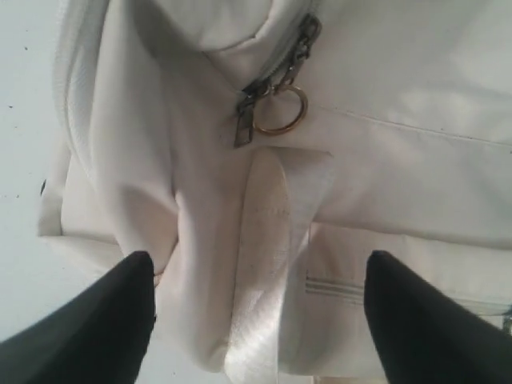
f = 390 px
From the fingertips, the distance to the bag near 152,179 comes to 2 inches.
